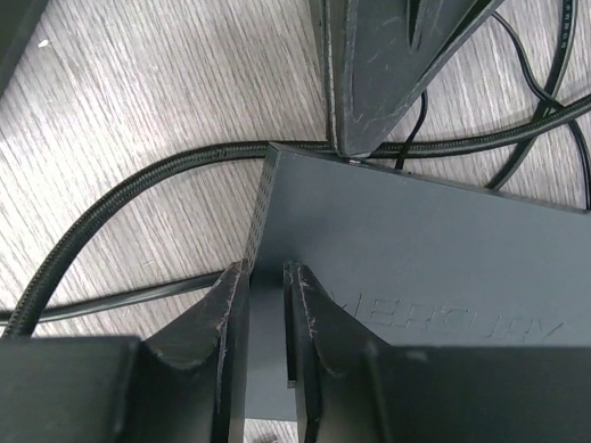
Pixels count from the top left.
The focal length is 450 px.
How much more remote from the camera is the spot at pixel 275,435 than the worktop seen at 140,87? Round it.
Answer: Roughly 2 inches farther from the camera.
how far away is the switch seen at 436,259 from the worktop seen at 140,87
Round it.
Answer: That's roughly 4 inches.
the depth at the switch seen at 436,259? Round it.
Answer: 6 inches from the camera.
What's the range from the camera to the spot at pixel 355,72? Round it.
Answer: Depth: 5 inches.
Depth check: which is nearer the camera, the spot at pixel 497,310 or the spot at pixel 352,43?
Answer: That would be the spot at pixel 352,43.
